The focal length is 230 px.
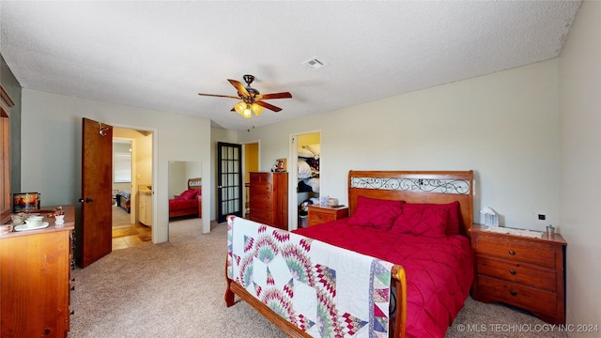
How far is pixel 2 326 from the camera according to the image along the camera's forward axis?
5.41 ft

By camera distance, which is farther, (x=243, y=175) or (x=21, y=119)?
(x=243, y=175)

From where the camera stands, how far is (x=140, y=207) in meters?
5.49

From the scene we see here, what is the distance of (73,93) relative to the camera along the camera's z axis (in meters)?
3.43

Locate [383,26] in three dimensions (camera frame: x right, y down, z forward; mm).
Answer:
(660, -1130, 1815)

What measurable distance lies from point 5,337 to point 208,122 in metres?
4.11

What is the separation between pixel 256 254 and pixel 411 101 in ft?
9.64

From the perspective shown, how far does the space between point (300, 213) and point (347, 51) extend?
141 inches

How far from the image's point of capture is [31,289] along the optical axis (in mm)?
1732

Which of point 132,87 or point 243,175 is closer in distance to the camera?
point 132,87

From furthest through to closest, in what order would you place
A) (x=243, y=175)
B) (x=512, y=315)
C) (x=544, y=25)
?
(x=243, y=175), (x=512, y=315), (x=544, y=25)

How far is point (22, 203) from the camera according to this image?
8.61 ft

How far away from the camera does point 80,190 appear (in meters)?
3.67

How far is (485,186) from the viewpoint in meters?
2.74

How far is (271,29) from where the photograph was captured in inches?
72.7

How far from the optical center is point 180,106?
4098 mm

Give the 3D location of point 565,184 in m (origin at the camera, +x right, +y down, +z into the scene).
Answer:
(2.41, 0.14, 2.07)

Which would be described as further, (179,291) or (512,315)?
(179,291)

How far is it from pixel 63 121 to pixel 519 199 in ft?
20.5

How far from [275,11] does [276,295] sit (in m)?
2.13

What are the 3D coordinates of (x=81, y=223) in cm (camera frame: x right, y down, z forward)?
(-331, 83, 345)

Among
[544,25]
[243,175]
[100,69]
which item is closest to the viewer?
[544,25]

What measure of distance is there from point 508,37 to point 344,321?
2622 mm
